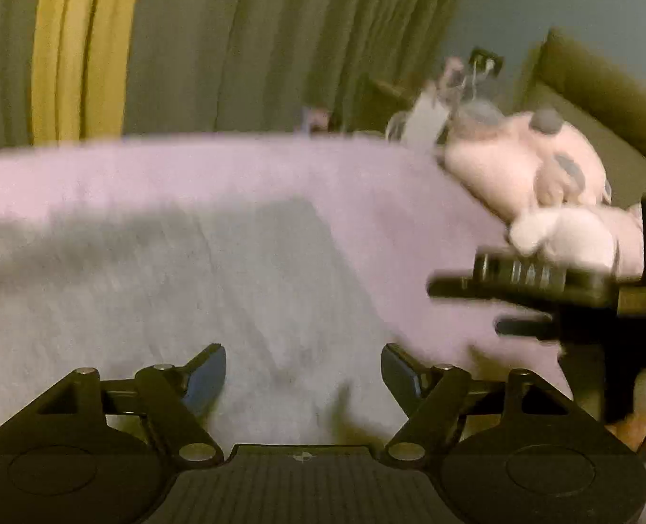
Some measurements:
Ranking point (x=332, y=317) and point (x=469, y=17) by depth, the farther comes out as point (x=469, y=17).
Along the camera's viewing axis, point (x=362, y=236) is 0.42 metres out.
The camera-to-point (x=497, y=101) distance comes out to 1.21 metres.
